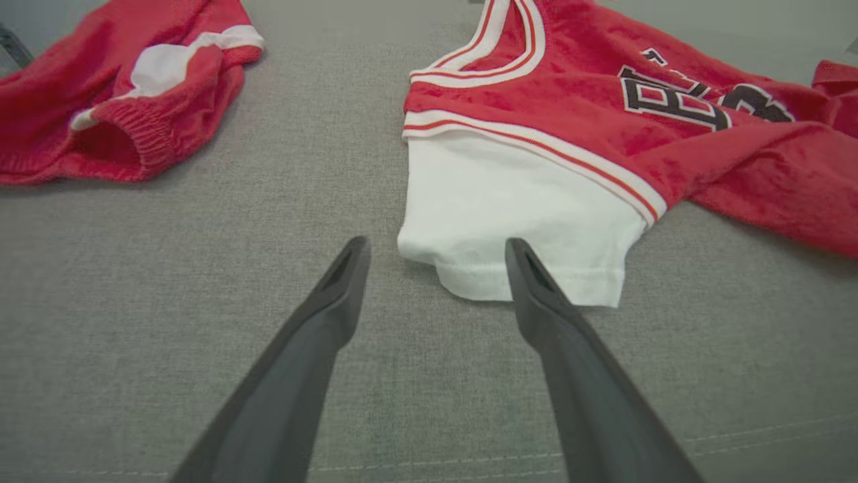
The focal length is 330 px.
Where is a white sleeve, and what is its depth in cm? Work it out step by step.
Location: (522, 221)
Edge pixels: (407, 194), (624, 268)
Size in the image = √((624 - 407)² + (268 - 194)²) = 229 px
Real size ≈ 11.0 cm
Depth = focal length × real size / size in the image = 330 × 11.0 / 229 = 15.9 cm
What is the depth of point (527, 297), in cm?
8.3
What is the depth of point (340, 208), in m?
0.178
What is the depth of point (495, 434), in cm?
13.3
